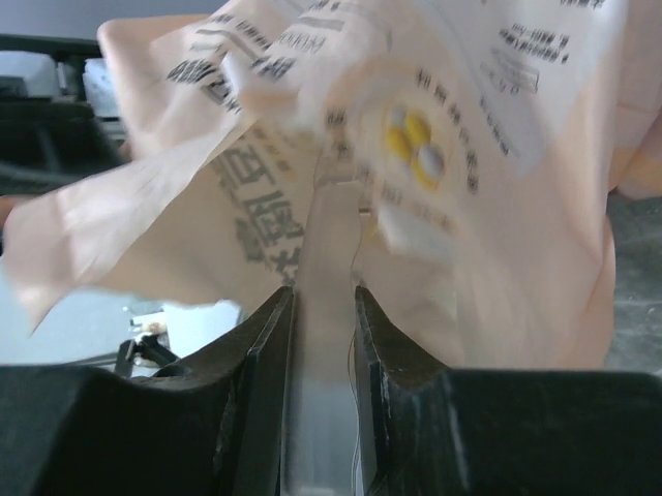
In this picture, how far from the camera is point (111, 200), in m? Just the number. 0.135
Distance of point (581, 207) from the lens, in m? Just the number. 0.113
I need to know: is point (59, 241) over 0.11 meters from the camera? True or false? True.
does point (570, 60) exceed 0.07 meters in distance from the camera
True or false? True.
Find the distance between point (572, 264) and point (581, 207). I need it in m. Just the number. 0.016
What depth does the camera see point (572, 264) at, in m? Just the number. 0.113
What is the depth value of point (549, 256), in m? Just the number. 0.114
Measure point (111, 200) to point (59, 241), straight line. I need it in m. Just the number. 0.021
